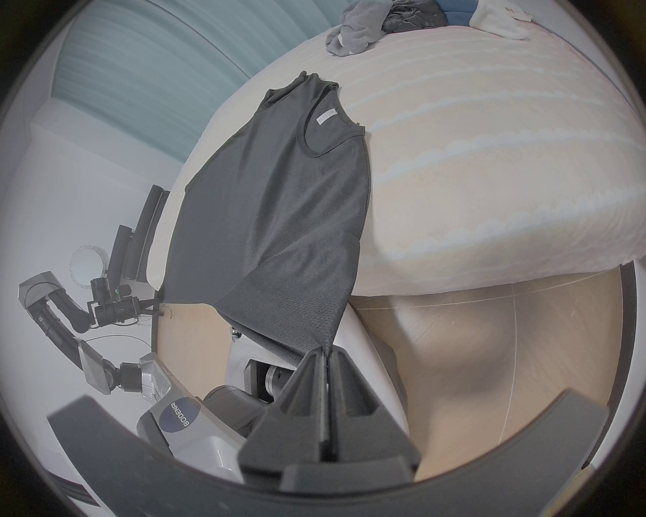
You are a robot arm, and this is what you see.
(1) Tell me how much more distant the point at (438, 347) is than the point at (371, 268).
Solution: approximately 23.1 cm
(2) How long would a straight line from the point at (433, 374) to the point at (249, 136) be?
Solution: approximately 76.6 cm
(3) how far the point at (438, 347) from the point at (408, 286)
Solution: approximately 36.2 cm
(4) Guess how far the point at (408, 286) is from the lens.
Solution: approximately 20.3 cm
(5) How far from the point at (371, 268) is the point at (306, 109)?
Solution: approximately 28.4 cm
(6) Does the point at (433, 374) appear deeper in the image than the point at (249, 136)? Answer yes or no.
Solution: yes
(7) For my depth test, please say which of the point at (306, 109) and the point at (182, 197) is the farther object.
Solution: the point at (182, 197)
